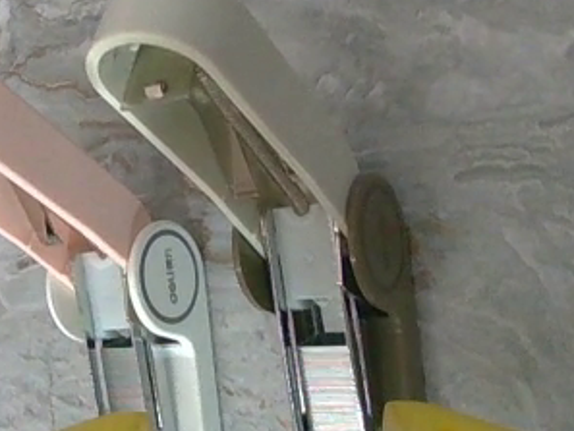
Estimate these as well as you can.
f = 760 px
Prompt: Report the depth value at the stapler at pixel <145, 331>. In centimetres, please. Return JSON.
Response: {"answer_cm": 16.8}

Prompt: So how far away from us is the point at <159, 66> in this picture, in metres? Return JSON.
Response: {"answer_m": 0.111}

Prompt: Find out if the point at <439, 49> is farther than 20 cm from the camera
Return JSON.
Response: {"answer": false}

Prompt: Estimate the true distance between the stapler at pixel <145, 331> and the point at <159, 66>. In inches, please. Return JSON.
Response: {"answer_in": 3.0}

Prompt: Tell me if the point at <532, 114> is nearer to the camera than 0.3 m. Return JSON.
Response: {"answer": true}

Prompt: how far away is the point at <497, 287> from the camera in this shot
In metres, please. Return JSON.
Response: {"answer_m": 0.150}

